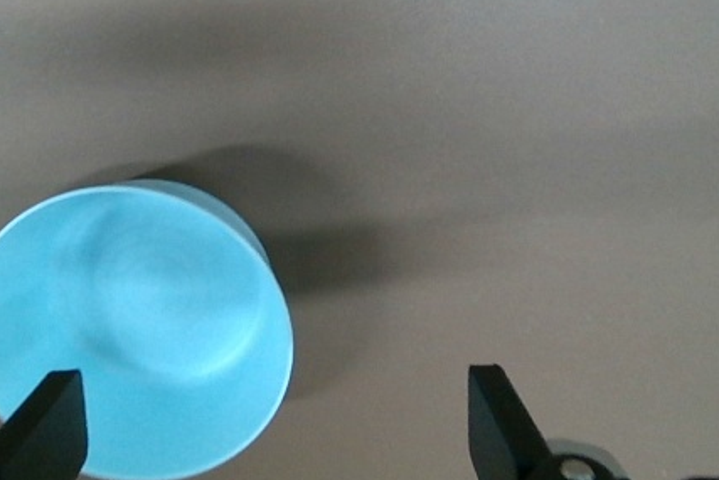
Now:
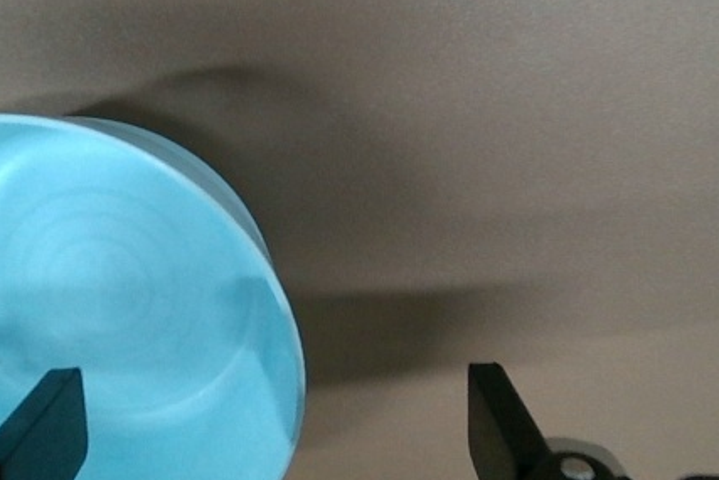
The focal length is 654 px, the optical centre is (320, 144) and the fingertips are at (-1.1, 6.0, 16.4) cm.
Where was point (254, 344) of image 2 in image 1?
[260, 328]
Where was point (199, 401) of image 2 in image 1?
[225, 365]
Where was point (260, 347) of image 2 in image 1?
[263, 331]
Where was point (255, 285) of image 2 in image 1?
[261, 288]
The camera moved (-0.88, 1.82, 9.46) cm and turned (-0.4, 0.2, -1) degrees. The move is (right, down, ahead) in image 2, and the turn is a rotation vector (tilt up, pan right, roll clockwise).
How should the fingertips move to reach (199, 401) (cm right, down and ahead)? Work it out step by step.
Same point in image 1: (225, 365)
Lens distortion: small
Without the rotation = (225, 365) rotated by (0.4, -0.2, 1) degrees = (219, 358)
Parallax in y = 358 - 401 = -43 px
Pixels from centre = 358 - 144 = 214 px
Depth = (focal length · move down - pixels from centre · move ahead) / parallax = (654 · 1.82 - 214 · 9.46) / (-43) = (1190.28 - 2024.44) / (-43) = -834.16 / (-43) = 19.4 cm
Right of the camera = (x - centre x) · depth / focal length = (199 - 320) · 19.4 / 654 = -3.6 cm
Down from the camera = (y - centre y) · depth / focal length = (401 - 144) · 19.4 / 654 = 7.6 cm
Offset = (right, down, depth) - fingertips = (-3.6, 7.6, 19.4) - (-1.1, 6.0, 16.4) = (-2.5, 1.6, 3.0) cm
Between the fingers? no
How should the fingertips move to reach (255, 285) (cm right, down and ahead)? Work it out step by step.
Same point in image 1: (261, 288)
Lens distortion: small
Without the rotation = (261, 288) rotated by (0.4, -0.2, 1) degrees = (256, 282)
Parallax in y = 282 - 285 = -3 px, too small to triangulate
Depth by eye ≈ 18.3 cm
Right of the camera = (x - centre x) · depth / focal length = (255 - 320) · 18.3 / 654 = -1.8 cm
Down from the camera = (y - centre y) · depth / focal length = (285 - 144) · 18.3 / 654 = 3.9 cm
Offset = (right, down, depth) - fingertips = (-1.8, 3.9, 18.3) - (-1.1, 6.0, 16.4) = (-0.7, -2.1, 1.9) cm
Between the fingers? no
